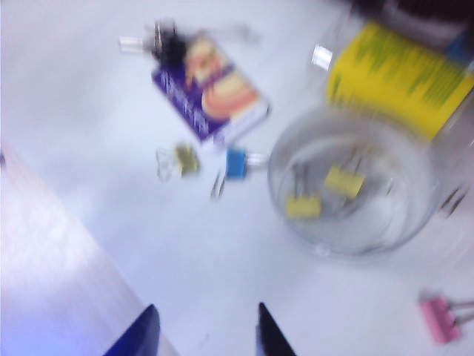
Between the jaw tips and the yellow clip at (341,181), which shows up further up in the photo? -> The yellow clip at (341,181)
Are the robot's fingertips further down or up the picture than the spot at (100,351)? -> Up
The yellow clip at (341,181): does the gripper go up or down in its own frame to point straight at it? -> Down
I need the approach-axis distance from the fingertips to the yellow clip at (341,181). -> Approximately 15.2 cm
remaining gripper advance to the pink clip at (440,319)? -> Approximately 7.6 cm
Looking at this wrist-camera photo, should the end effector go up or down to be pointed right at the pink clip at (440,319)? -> Down
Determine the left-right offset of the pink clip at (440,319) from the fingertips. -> 13.4 cm to the right
